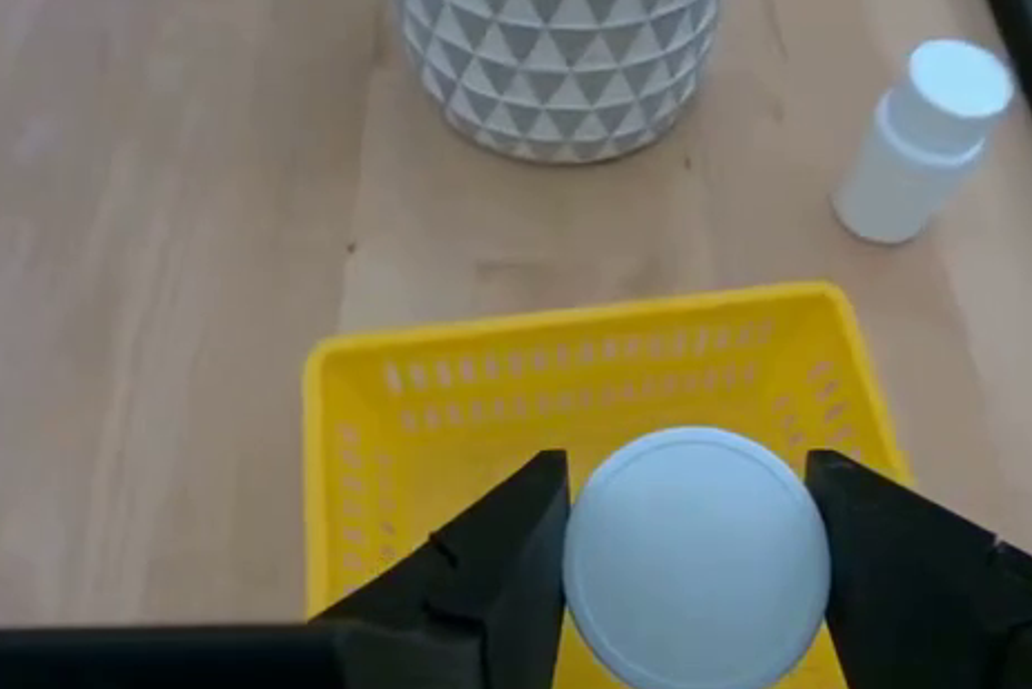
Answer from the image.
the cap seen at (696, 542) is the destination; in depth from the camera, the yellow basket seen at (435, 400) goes closer
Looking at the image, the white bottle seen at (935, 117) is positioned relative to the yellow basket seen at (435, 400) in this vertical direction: up.
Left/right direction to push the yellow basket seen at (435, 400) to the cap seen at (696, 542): right.
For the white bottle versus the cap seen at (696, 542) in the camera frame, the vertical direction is up.
